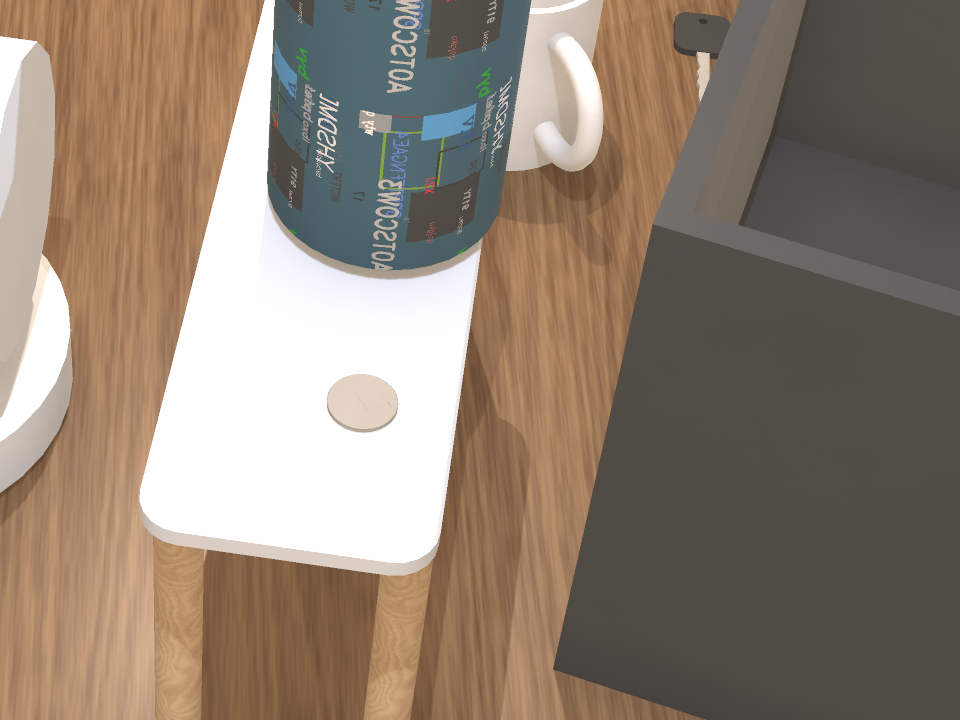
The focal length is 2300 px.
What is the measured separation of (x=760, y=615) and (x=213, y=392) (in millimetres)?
196

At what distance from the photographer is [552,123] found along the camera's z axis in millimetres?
936

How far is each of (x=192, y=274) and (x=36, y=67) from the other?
0.153 metres

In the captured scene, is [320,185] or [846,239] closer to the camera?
[320,185]

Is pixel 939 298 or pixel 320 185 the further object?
pixel 320 185

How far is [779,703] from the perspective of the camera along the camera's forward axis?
2.510ft

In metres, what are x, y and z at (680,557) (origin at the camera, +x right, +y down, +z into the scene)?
(0.063, 0.062, 0.726)

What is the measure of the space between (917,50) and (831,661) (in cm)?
29.3

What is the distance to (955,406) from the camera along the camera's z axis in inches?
25.21

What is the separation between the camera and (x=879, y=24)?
91.8 centimetres

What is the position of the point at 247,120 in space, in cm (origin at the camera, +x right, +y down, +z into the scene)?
(-7.4, -7.6, 73.5)

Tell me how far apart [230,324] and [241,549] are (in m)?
0.078

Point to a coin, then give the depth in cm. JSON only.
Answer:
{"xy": [362, 403], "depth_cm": 66.0}

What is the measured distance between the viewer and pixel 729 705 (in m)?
0.775

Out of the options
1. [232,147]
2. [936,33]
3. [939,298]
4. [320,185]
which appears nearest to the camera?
[939,298]

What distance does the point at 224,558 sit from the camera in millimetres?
809

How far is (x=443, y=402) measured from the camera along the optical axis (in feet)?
2.186

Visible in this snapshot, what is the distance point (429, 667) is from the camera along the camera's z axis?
78.8 cm
